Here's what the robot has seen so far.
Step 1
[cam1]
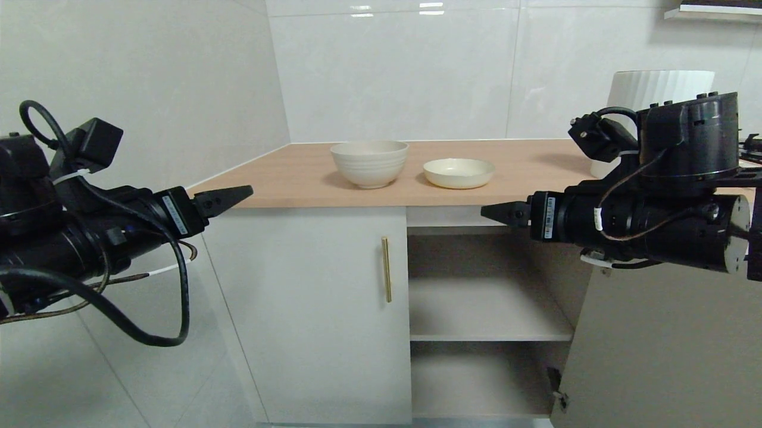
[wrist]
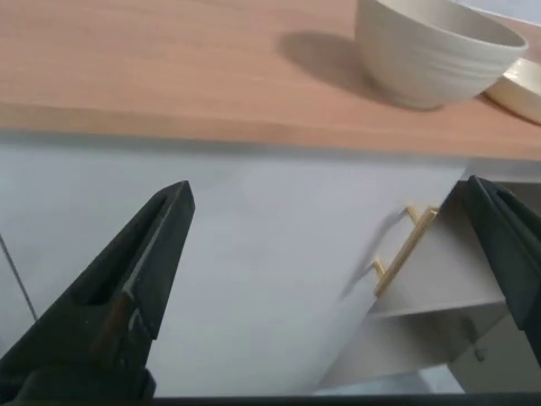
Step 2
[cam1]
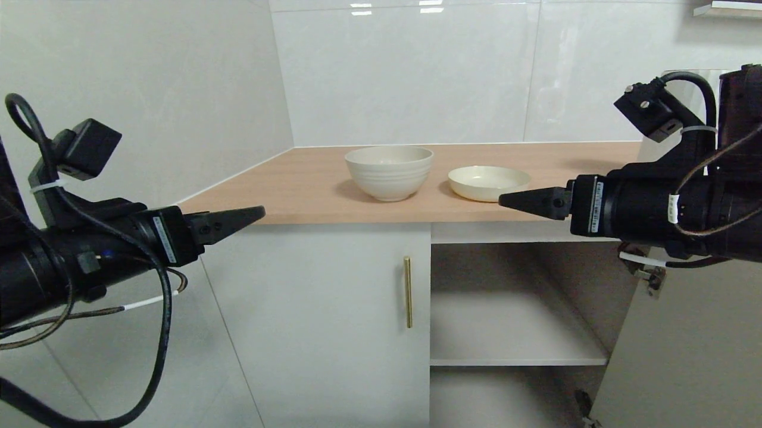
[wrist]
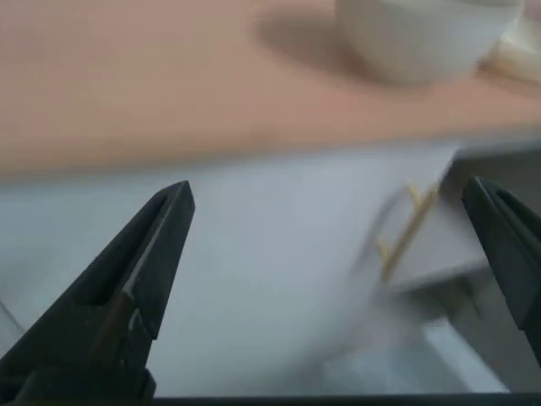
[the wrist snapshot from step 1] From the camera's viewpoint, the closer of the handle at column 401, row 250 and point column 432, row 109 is point column 432, row 109.
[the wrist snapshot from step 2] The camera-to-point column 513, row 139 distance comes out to 0.298 meters.
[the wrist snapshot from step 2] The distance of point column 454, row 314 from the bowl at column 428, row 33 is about 0.745 meters.
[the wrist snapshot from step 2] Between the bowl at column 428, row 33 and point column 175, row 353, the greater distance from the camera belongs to point column 175, row 353.
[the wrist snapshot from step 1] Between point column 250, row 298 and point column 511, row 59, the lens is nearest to point column 511, row 59.
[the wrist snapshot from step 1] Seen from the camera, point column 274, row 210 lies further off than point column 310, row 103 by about 0.043 meters.
